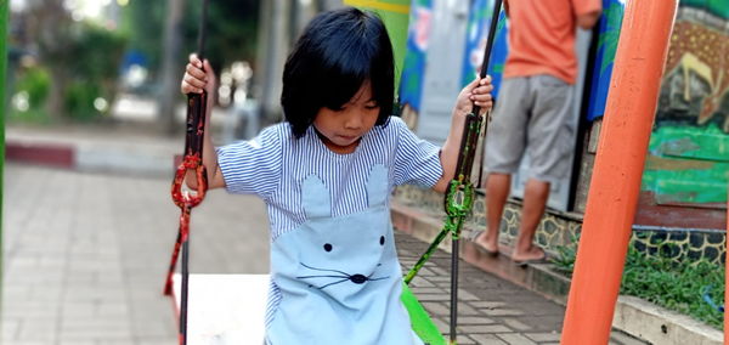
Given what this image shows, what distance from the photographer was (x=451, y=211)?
152 centimetres

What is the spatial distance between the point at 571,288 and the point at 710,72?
1184 millimetres

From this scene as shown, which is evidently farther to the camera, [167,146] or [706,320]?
[167,146]

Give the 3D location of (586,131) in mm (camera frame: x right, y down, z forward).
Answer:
(568, -104, 2090)

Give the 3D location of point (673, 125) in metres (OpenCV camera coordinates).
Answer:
(0.83, -0.13, 2.20)

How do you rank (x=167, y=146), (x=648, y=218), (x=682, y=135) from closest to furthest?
(x=648, y=218) → (x=682, y=135) → (x=167, y=146)

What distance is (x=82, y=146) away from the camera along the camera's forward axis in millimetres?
10445

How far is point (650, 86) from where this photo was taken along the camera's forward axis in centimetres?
136

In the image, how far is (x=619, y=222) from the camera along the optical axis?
54.1 inches

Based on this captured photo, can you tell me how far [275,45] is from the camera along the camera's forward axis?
14.3 metres

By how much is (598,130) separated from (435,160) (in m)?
0.34

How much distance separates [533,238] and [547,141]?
39cm

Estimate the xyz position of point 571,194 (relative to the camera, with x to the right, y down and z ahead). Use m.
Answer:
(0.54, 0.06, 2.14)

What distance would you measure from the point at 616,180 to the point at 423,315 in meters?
0.53

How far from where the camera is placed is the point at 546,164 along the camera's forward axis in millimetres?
2420

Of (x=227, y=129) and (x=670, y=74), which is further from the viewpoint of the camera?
(x=227, y=129)

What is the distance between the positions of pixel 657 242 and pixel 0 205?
142cm

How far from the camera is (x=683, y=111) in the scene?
2324 mm

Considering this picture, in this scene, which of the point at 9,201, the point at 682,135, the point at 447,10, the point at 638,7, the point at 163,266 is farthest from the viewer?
the point at 9,201

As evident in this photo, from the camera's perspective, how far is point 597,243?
1.39 m

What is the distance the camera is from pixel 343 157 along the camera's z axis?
5.06ft

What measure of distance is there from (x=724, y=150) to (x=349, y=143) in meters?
1.12
